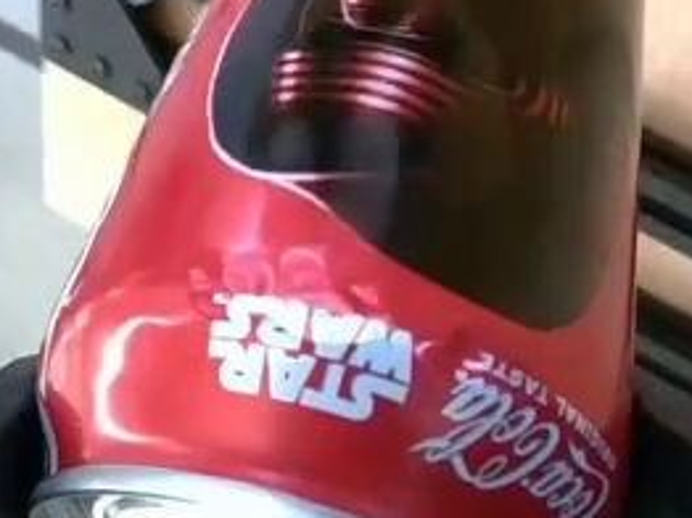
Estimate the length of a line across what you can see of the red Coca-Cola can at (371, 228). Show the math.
Real size ≈ 5.5 cm
Edges: (108, 213), (635, 243)
Size in pixels = √((635 − 108)² + (243 − 213)²) = 528 px
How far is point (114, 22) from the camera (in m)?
0.308
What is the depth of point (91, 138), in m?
0.380
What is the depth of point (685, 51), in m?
0.231
